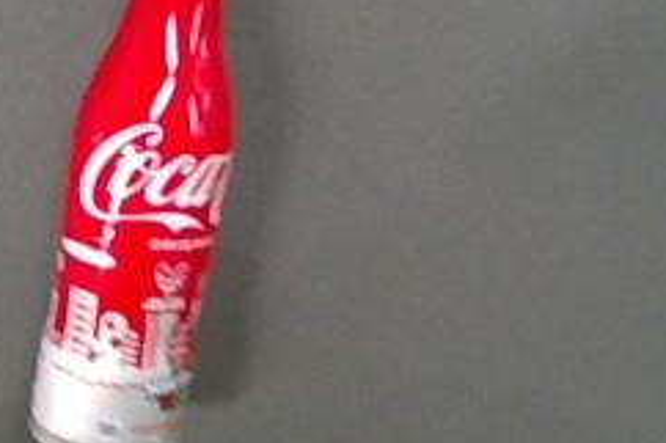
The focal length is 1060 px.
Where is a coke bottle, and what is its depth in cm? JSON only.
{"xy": [149, 171], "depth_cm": 32.1}
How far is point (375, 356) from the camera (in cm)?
38.6
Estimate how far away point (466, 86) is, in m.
0.366
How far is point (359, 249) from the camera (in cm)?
37.7
